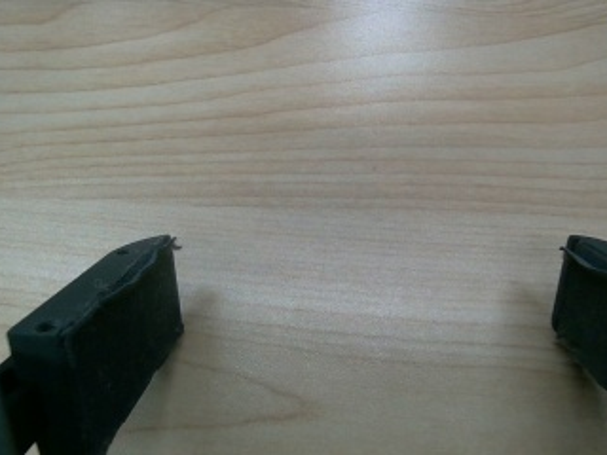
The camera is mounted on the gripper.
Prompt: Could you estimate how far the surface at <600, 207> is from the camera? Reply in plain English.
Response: Its depth is about 10.8cm.

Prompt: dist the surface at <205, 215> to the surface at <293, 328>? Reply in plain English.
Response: About 4.0cm apart.

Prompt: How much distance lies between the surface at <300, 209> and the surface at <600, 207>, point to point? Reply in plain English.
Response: About 8.3cm, straight-line.

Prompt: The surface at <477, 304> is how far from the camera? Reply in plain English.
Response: About 9.8cm from the camera.

